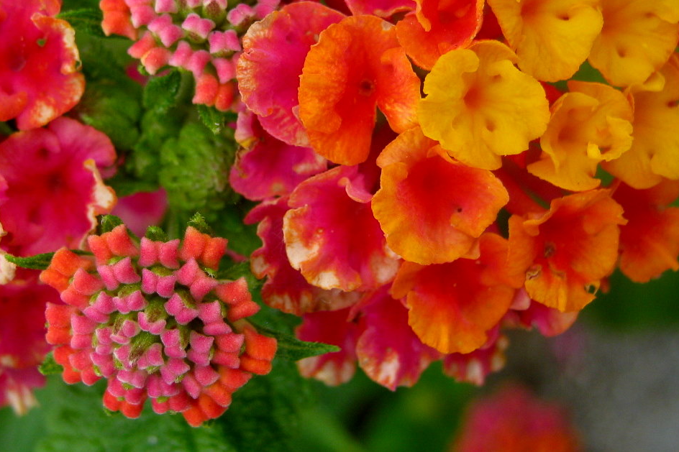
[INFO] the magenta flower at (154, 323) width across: 15 mm.
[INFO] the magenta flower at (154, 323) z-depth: 82 mm.
